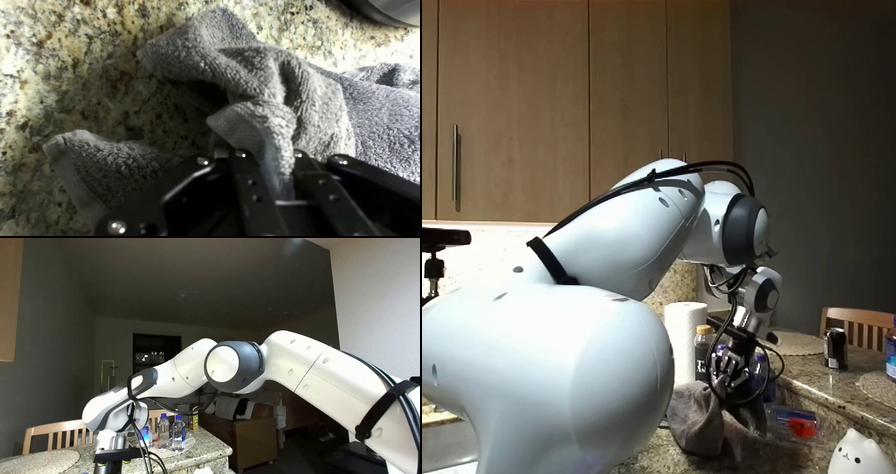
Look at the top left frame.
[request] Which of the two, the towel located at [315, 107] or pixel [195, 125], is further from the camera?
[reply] pixel [195, 125]
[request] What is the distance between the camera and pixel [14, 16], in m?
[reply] roughly 0.245m
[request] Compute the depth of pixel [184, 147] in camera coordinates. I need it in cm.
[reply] roughly 27.5cm
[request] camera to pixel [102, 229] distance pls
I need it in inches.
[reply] roughly 3.2in
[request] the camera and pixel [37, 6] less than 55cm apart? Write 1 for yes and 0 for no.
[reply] 1
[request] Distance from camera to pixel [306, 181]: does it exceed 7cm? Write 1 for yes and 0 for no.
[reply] 1
